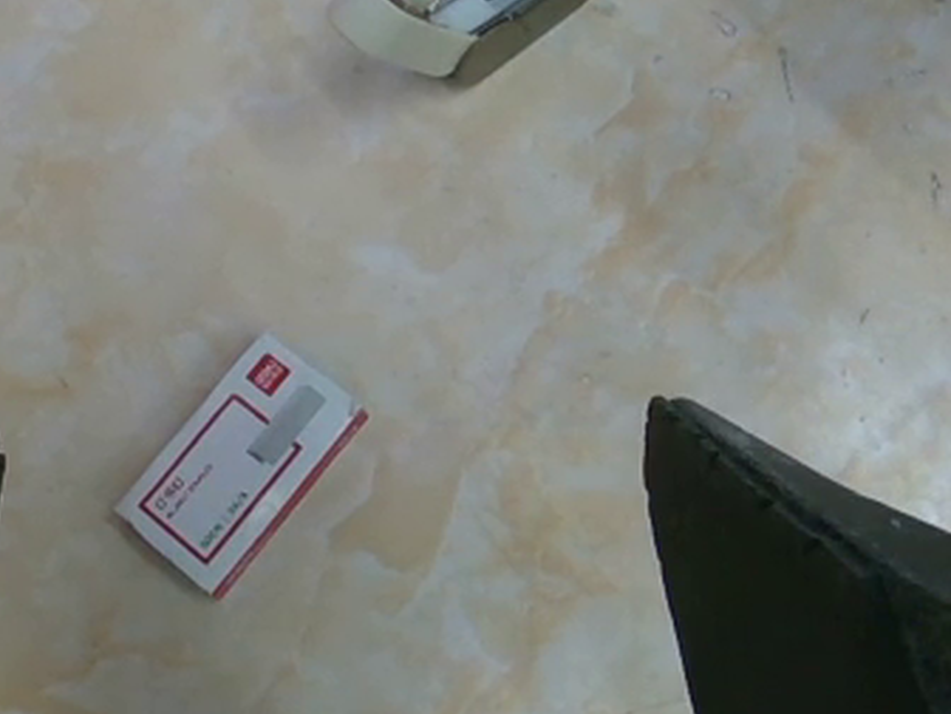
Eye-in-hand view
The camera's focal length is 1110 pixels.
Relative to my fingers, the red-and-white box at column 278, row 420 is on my left.
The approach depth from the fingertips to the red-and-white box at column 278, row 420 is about 0.095m.
